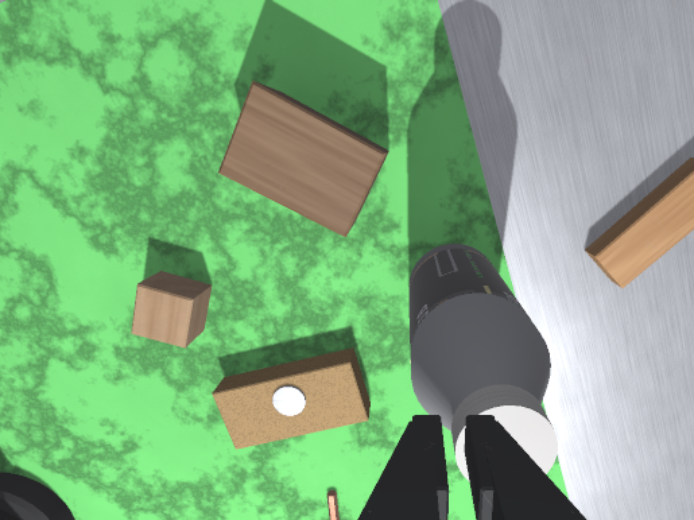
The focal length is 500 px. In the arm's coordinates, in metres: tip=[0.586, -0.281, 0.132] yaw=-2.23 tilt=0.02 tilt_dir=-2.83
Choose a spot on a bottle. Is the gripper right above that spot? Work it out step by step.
Bottle: pixel (477, 352)
Spot straight below the gripper: (435, 329)
Gap right in the image ≈ 0.013 m
Gap up in the image ≈ -0.002 m
Image right, in the arm's axes = (cos(yaw), sin(yaw)) = (cos(-2.23), sin(-2.23)) = (-0.612, -0.790)
Image up, in the arm's axes = (-sin(yaw), cos(yaw)) = (0.790, -0.612)
Move = gap right × image right + gap up × image up = 0.013 × (-0.612, -0.790) + (-0.002) × (0.790, -0.612) = (-0.010, -0.009) m
Target = tip + move = (0.586, -0.281) + (-0.010, -0.009) = (0.576, -0.290) m
Distance to move = √((-0.010)² + (-0.009)²) = 0.013 m
Lined up (within 0.02 m)? 0.013 < 0.02, so yes
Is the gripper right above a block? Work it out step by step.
Block: pixel (302, 159)
Spot straight below the gripper: (435, 329)
Gap right in the image ≈ -0.058 m
Gap up in the image ≈ 0.057 m
Image right, in the arm's axes = (cos(yaw), sin(yaw)) = (cos(-2.23), sin(-2.23)) = (-0.612, -0.790)
Image up, in the arm's axes = (-sin(yaw), cos(yaw)) = (0.790, -0.612)
Move = gap right × image right + gap up × image up = -0.058 × (-0.612, -0.790) + 0.057 × (0.790, -0.612) = (0.081, 0.011) m
Target = tip + move = (0.586, -0.281) + (0.081, 0.011) = (0.667, -0.270) m
Distance to move = √(0.081² + 0.011²) = 0.082 m
Lined up (within 0.02 m)? 0.082 ≥ 0.02, so no
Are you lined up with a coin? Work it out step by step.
Coin: pixel (289, 400)
Spot straight below the gripper: (435, 329)
Gap right in the image ≈ -0.082 m
Gap up in the image ≈ -0.084 m
Image right, in the arm's axes = (cos(yaw), sin(yaw)) = (cos(-2.23), sin(-2.23)) = (-0.612, -0.790)
Image up, in the arm's axes = (-sin(yaw), cos(yaw)) = (0.790, -0.612)
Move = gap right × image right + gap up × image up = -0.082 × (-0.612, -0.790) + (-0.084) × (0.790, -0.612) = (-0.016, 0.116) m
Target = tip + move = (0.586, -0.281) + (-0.016, 0.116) = (0.570, -0.165) m
Distance to move = √((-0.016)² + 0.116²) = 0.117 m
Lined up (within 0.02 m)? 0.117 ≥ 0.02, so no
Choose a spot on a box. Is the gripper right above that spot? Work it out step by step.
Box: pixel (320, 385)
Spot straight below the gripper: (435, 329)
Gap right in the image ≈ -0.063 m
Gap up in the image ≈ -0.074 m
Image right, in the arm's axes = (cos(yaw), sin(yaw)) = (cos(-2.23), sin(-2.23)) = (-0.612, -0.790)
Image up, in the arm's axes = (-sin(yaw), cos(yaw)) = (0.790, -0.612)
Move = gap right × image right + gap up × image up = -0.063 × (-0.612, -0.790) + (-0.074) × (0.790, -0.612) = (-0.020, 0.095) m
Target = tip + move = (0.586, -0.281) + (-0.020, 0.095) = (0.566, -0.186) m
Distance to move = √((-0.020)² + 0.095²) = 0.097 m
Lined up (within 0.02 m)? 0.097 ≥ 0.02, so no
